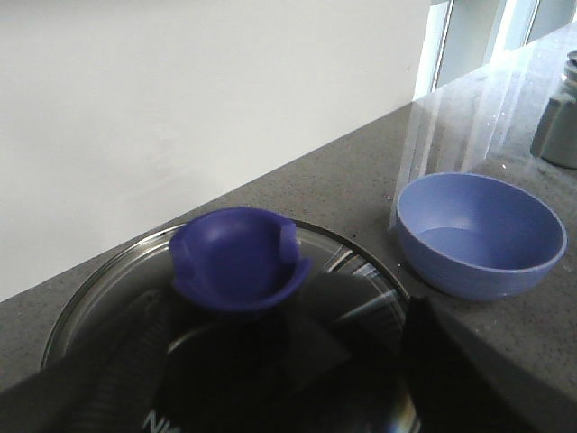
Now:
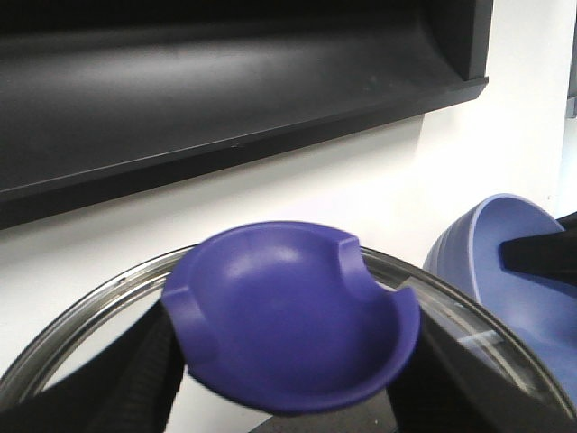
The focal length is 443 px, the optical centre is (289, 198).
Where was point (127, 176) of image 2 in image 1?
out of view
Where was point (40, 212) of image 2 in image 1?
out of view
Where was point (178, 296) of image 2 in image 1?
moved
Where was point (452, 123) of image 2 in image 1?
out of view
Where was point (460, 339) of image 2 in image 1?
on the gripper
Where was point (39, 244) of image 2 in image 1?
out of view
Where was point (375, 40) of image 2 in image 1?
out of view
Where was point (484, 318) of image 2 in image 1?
moved
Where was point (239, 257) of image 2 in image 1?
moved
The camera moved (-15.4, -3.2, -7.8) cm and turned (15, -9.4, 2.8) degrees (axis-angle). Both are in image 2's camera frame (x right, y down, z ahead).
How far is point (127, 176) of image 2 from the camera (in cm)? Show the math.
Match in image 1: out of view, so can't triangulate
Depth ≈ 26.4 cm
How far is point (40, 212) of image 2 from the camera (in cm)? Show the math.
Match in image 1: out of view, so can't triangulate
Depth ≈ 24.3 cm
